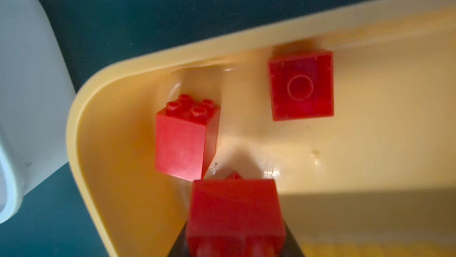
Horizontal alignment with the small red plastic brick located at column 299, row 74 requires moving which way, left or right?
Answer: right
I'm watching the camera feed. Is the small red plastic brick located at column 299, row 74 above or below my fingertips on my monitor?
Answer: above
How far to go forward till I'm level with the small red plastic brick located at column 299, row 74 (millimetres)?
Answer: 45 millimetres
